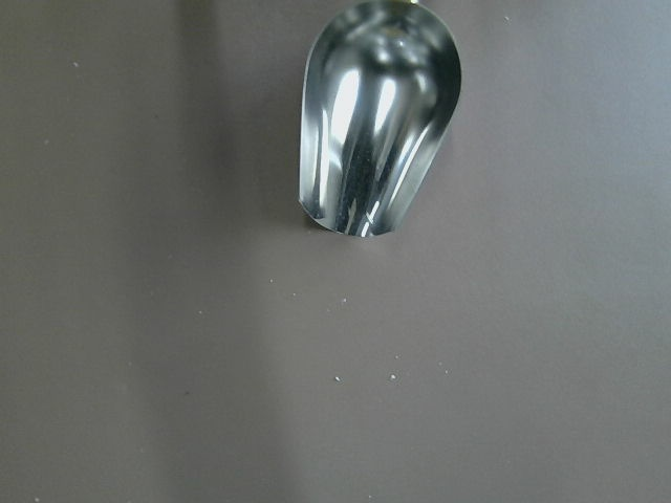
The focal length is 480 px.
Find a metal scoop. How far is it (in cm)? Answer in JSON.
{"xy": [383, 72], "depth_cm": 31.3}
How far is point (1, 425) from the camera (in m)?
0.34
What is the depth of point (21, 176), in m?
0.34
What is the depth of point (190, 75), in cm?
33.8
